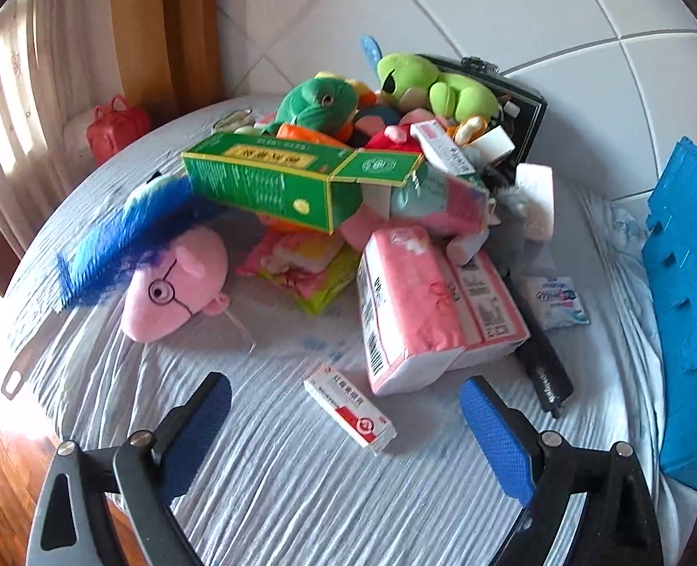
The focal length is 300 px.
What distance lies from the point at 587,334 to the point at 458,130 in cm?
30.4

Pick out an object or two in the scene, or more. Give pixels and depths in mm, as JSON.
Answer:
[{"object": "striped white-blue cloth", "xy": [296, 498], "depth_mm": 173}, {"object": "small red-white box", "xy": [350, 407], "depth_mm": 211}]

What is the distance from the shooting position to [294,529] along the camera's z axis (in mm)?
156

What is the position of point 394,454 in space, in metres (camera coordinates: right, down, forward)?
(0.037, 0.133, 0.200)

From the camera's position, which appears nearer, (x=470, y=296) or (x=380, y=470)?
(x=380, y=470)

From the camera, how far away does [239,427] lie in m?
0.204

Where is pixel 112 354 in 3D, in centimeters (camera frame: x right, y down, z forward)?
(-23.8, 7.0, 22.3)

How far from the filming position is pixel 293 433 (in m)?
0.206

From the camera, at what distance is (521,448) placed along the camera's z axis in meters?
0.064

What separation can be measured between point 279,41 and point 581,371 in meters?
0.944

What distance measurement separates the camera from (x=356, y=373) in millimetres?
243

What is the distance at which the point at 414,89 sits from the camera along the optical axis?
36.8 centimetres

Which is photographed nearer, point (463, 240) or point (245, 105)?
point (463, 240)

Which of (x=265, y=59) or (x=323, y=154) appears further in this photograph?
(x=265, y=59)

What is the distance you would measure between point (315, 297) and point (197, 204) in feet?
0.485

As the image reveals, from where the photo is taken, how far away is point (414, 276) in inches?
7.92

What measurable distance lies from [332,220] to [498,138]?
0.831 feet

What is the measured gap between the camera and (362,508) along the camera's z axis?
17.2cm
